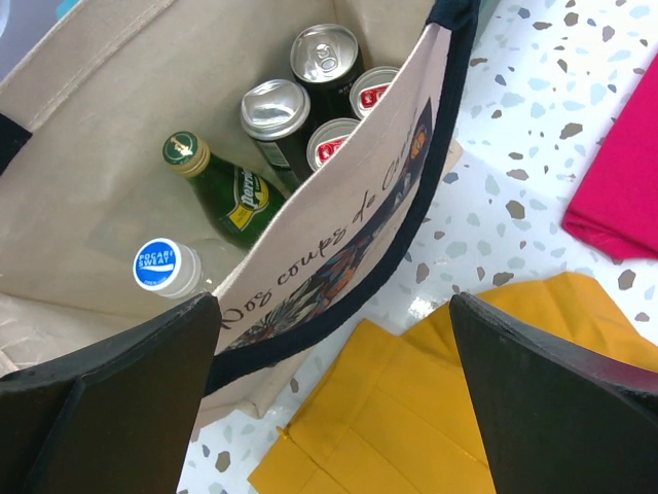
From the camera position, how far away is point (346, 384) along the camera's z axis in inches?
13.19

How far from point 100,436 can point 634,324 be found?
0.41m

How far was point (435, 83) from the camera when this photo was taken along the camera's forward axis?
0.19 m

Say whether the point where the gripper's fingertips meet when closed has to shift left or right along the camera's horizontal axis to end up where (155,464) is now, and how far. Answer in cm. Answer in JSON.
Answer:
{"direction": "left", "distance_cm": 4.3}

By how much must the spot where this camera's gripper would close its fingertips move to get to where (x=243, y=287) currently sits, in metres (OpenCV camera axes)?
(-0.041, -0.003, 0.032)

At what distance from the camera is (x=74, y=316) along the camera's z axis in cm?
26.9

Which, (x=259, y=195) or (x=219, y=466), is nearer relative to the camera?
(x=259, y=195)

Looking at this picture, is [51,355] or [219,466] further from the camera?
[219,466]

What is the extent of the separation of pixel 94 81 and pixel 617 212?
418 mm

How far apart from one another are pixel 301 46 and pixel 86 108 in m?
0.16

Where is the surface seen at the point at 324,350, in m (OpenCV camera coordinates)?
(-0.012, 0.094, 0.391)

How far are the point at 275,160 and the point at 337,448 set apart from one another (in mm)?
233

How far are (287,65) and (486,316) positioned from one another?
0.942 ft

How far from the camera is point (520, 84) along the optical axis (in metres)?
0.43

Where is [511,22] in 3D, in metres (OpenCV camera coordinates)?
(0.197, -0.261, 0.452)

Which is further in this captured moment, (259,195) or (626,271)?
(626,271)

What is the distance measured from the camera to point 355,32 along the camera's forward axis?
309 mm

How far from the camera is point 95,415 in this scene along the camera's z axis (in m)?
0.07

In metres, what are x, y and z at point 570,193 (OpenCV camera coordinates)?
(0.225, -0.057, 0.388)

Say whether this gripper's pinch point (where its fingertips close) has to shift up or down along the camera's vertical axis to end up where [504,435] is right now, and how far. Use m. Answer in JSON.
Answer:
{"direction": "down", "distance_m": 0.029}

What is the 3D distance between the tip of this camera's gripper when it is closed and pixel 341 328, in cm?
24.9

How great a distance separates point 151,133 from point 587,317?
35.1 centimetres

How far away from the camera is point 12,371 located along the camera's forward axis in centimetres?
19.5

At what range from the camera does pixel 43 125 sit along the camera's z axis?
0.710 feet

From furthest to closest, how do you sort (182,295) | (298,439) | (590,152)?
(590,152), (298,439), (182,295)

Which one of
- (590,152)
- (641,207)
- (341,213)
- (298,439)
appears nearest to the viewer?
(341,213)

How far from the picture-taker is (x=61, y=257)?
27.1cm
